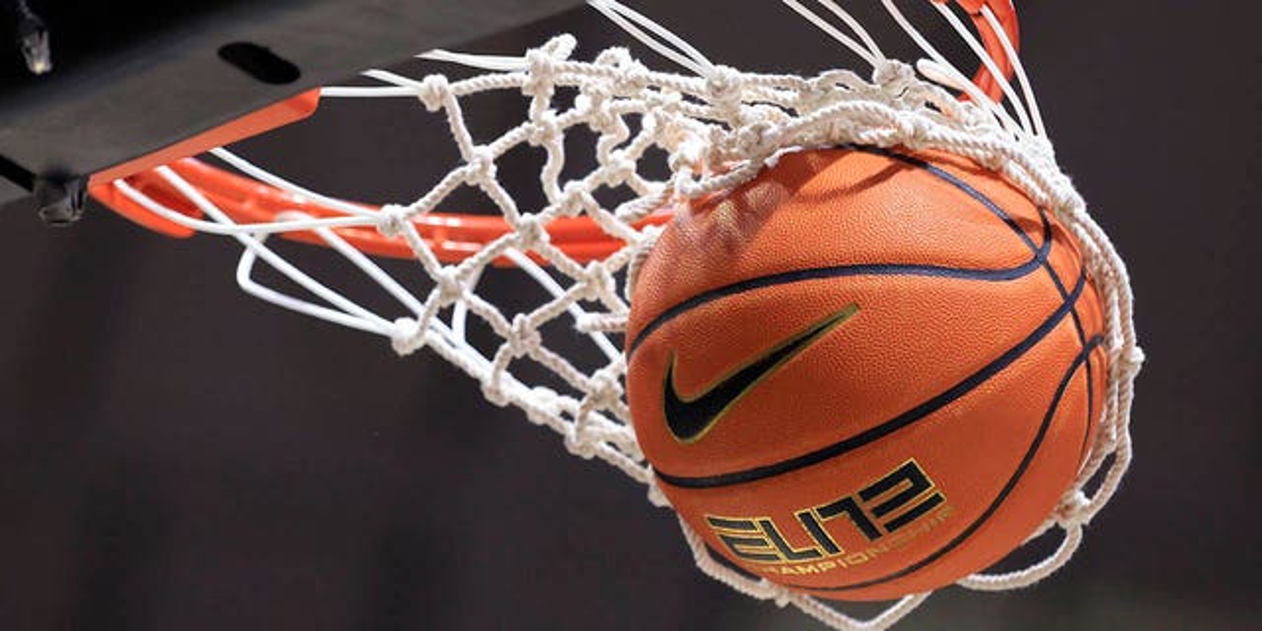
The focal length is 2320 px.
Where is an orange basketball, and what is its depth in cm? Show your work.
Position in the image: (864, 369)
Opposite edges: (628, 389), (1101, 350)
Apparent size = sqrt((1101 - 628)**2 + (389 - 350)**2) = 475 px
Physical size ~ 23.8 cm
Distance = focal length * physical size / apparent size = 2320 * 23.8 / 475 = 116.2 cm
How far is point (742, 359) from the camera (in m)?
1.15
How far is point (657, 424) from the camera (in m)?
1.21
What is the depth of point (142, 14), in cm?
97.2
